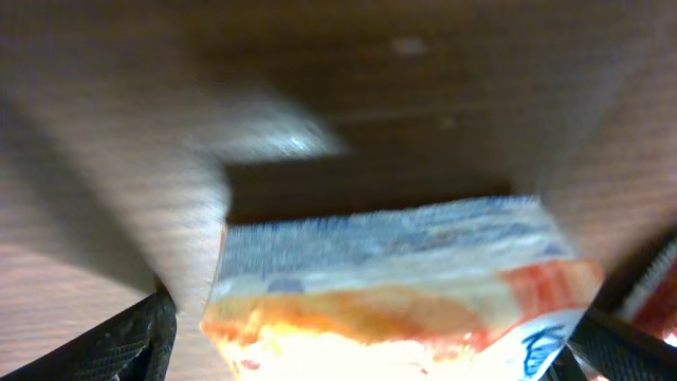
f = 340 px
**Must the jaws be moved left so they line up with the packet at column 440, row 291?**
Nope

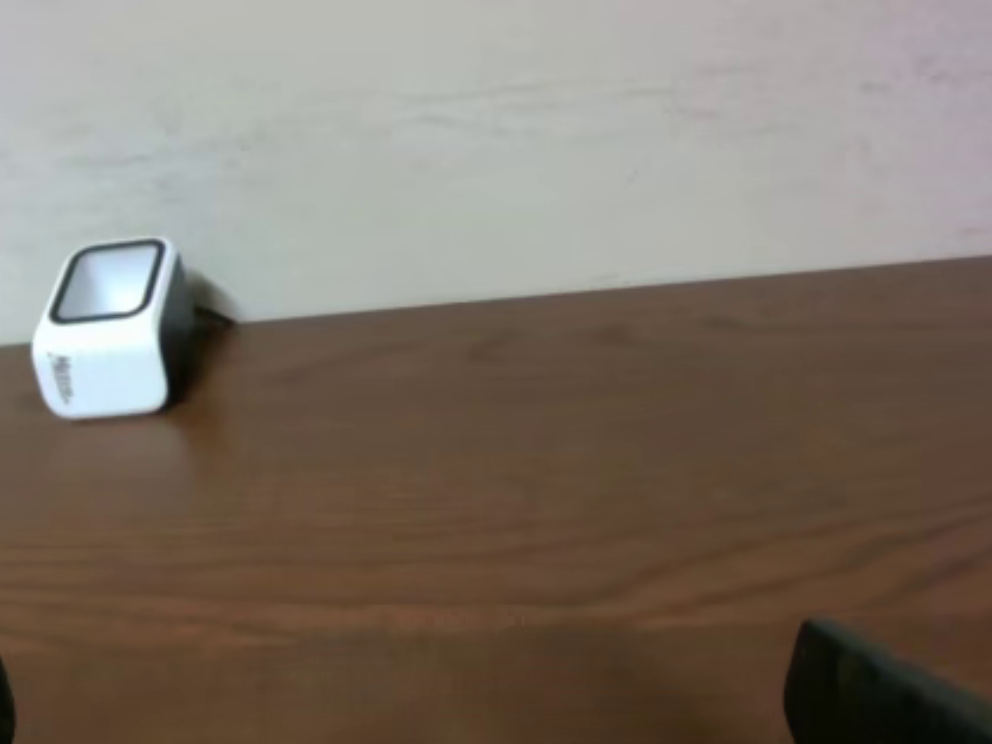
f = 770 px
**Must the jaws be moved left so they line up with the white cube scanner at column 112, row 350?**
Yep

